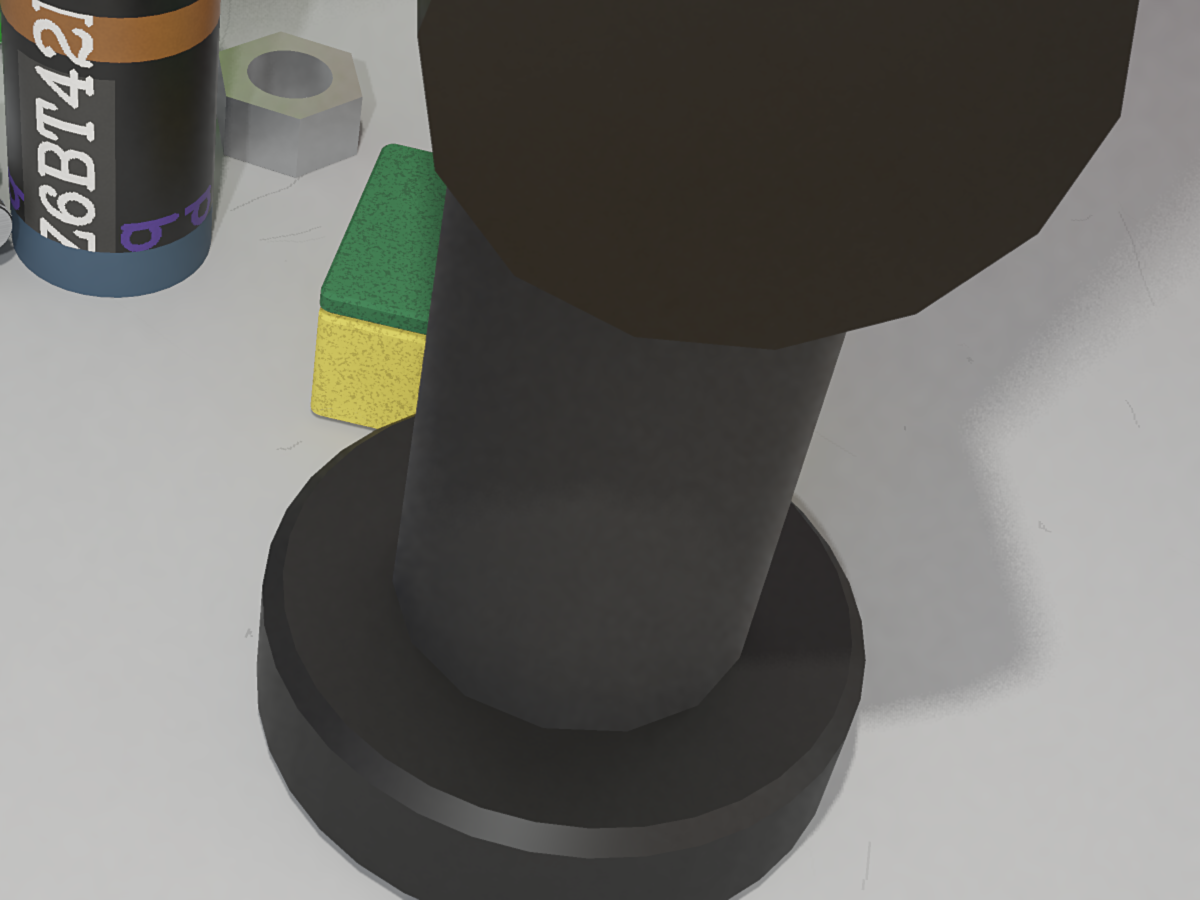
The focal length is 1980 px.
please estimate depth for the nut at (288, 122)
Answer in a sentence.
It's roughly 0.553 m from the lens.
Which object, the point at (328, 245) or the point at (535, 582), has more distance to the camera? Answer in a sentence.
It would be the point at (328, 245).
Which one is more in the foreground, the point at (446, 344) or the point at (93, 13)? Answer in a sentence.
The point at (446, 344) sits closer.
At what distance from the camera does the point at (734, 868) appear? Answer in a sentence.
Its depth is about 0.397 m.
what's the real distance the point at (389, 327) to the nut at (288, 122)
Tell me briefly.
Somewhere around 0.108 m.
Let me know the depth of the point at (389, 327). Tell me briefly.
Roughly 0.472 m from the viewpoint.
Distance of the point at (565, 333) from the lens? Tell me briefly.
Roughly 0.327 m from the viewpoint.
